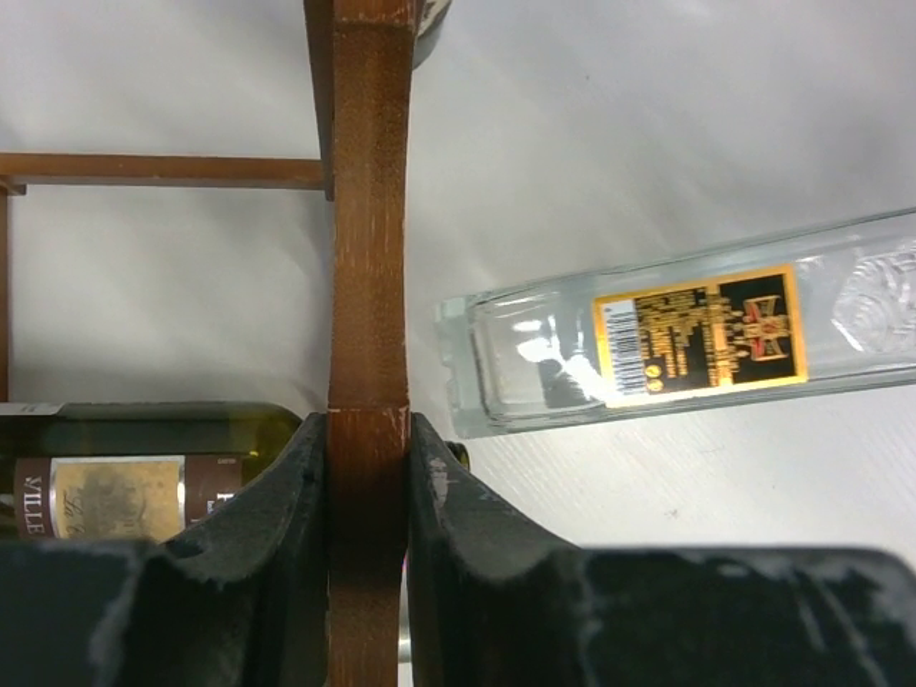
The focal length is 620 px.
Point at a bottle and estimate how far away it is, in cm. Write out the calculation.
Pixel: (815, 311)
Opposite edges: (701, 254), (722, 404)
Apparent size = sqrt((722 - 701)**2 + (404 - 254)**2) = 151 px
Physical size ~ 5.9 cm
Depth = focal length * physical size / apparent size = 620 * 5.9 / 151 = 24.2 cm
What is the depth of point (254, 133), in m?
0.365
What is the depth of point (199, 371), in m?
0.367
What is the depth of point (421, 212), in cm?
37.2
